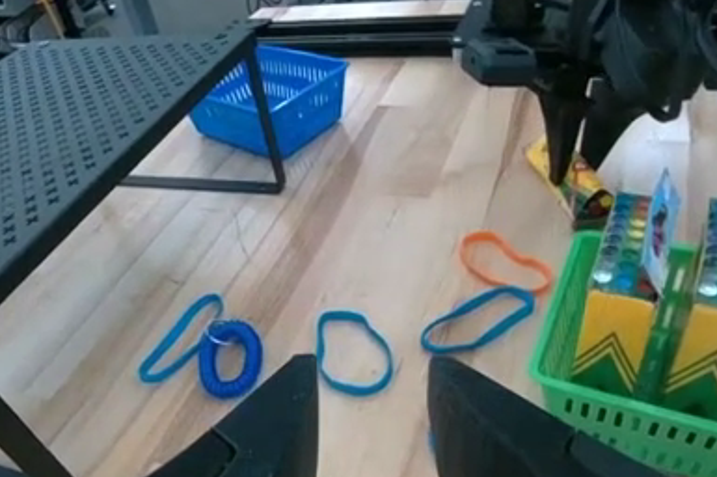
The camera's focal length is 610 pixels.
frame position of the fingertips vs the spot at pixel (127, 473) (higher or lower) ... Higher
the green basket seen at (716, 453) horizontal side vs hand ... Right
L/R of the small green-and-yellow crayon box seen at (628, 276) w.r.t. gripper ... Right
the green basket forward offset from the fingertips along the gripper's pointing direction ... 0.113 m
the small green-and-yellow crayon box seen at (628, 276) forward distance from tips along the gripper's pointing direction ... 0.132 m
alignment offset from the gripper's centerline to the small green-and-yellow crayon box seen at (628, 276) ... Right: 0.113 m and down: 0.025 m
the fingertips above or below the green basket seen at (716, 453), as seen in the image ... Above
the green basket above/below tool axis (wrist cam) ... Down: 0.096 m
